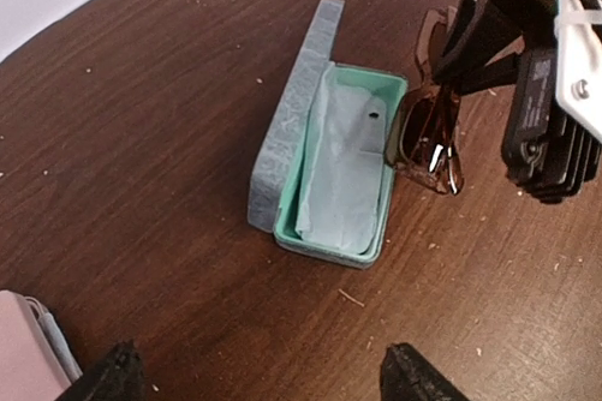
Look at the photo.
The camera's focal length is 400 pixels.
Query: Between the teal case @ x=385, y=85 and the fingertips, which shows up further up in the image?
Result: The teal case @ x=385, y=85 is further up in the image.
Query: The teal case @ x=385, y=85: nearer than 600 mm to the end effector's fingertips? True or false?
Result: True
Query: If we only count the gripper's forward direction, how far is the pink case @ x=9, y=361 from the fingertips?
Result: About 0.06 m along the axis.
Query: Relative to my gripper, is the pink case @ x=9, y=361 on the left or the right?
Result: Hmm, left.
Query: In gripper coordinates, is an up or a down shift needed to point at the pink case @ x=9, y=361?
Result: Shift down.
